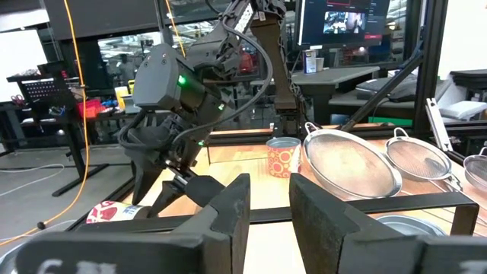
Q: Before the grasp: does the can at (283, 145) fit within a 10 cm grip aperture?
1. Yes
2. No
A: 1.
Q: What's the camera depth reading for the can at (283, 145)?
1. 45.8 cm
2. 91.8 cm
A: 1.
